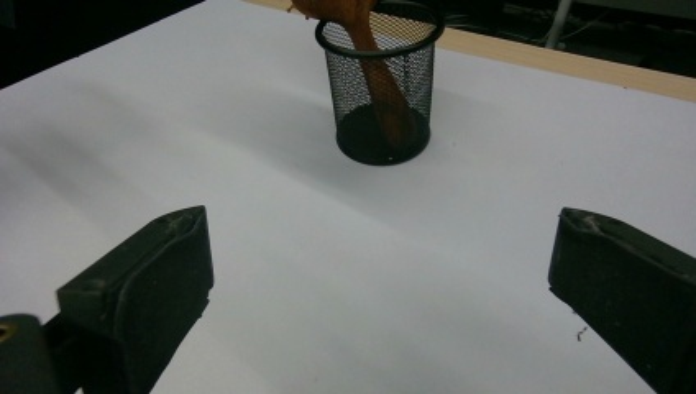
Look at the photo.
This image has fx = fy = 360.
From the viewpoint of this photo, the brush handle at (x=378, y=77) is 23.3 centimeters away.
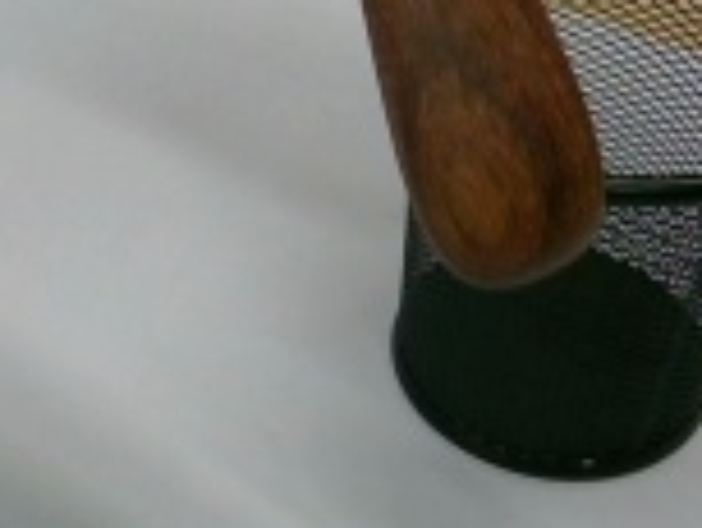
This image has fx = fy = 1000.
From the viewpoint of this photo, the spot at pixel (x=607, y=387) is 24.5 centimeters away.
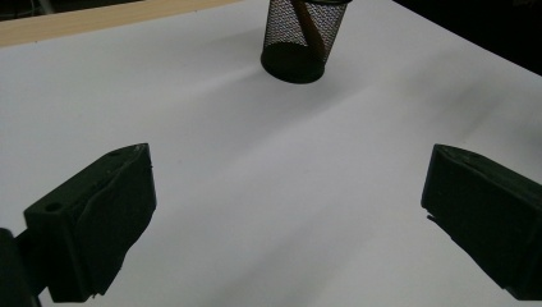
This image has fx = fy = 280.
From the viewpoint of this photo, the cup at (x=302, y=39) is 29.4 centimeters away.
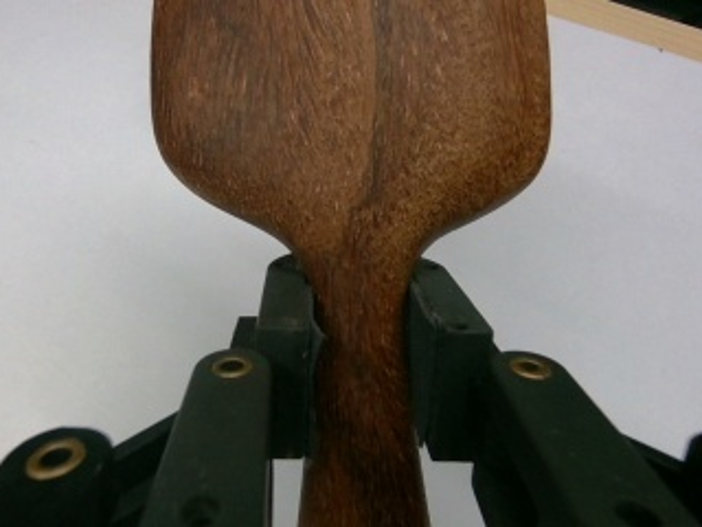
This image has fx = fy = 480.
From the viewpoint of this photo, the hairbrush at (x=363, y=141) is 7.4 centimeters away.
